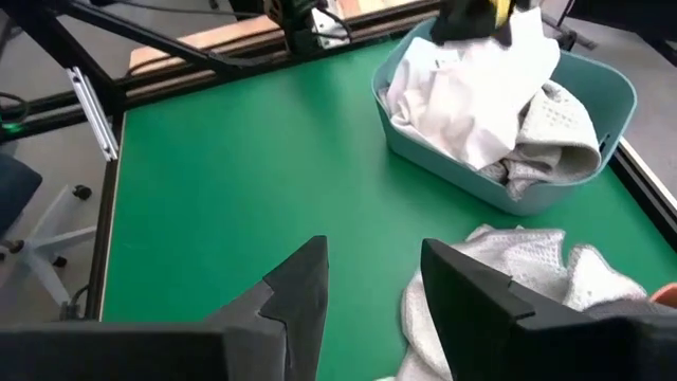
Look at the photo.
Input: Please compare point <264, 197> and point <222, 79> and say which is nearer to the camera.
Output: point <264, 197>
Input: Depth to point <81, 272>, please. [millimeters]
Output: 1407
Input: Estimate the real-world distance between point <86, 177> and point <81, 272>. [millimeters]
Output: 506
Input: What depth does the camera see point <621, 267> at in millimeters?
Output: 403
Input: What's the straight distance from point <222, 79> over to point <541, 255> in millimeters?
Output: 600
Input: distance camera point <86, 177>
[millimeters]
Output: 1655
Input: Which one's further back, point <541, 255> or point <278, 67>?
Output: point <278, 67>
